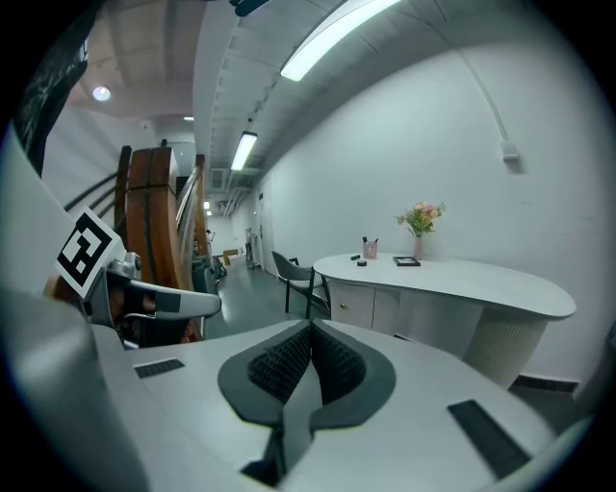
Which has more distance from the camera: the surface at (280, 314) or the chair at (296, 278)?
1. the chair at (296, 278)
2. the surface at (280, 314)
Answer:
2. the surface at (280, 314)
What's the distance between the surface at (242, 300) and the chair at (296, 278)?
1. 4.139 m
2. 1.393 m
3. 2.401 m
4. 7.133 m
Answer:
2. 1.393 m
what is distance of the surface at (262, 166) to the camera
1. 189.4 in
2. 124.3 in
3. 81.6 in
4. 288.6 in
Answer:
2. 124.3 in
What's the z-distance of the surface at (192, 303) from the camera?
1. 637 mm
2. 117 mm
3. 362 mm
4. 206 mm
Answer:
2. 117 mm
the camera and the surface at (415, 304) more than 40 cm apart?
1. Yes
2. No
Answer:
1. Yes
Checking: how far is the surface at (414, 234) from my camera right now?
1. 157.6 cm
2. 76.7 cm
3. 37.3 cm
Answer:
2. 76.7 cm
